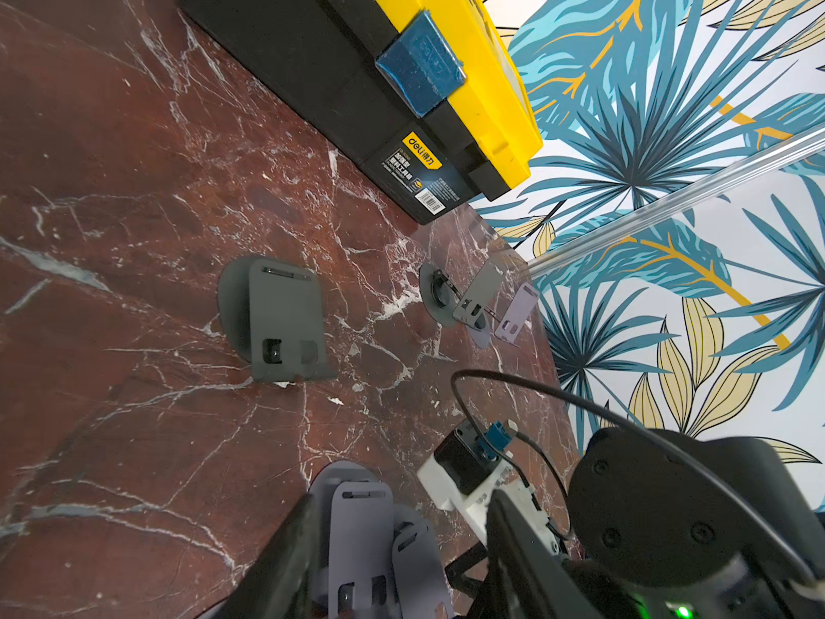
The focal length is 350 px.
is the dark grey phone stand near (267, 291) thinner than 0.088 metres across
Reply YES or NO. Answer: YES
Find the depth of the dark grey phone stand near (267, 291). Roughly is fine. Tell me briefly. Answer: Approximately 0.24 metres.
